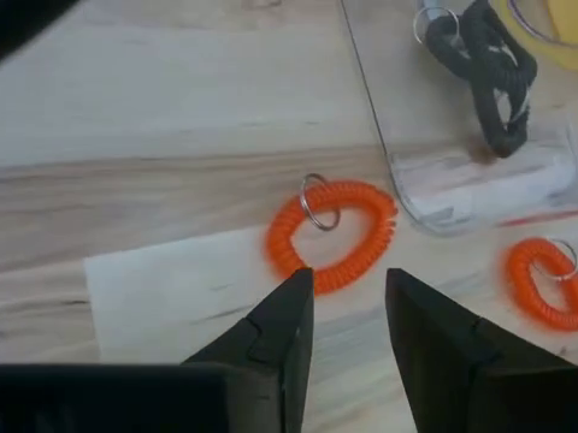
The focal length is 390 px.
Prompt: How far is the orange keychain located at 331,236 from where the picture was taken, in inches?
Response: 6.5in from the camera.

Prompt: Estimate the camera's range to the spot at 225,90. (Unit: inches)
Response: Approximately 6.5in.

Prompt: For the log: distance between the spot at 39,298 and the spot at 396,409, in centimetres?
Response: I'd say 13.7cm.

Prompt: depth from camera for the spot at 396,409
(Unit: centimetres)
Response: Somewhere near 15.6cm.

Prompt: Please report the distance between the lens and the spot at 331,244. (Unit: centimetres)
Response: It's 16.4cm away.

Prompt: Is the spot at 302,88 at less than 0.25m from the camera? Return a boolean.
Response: true

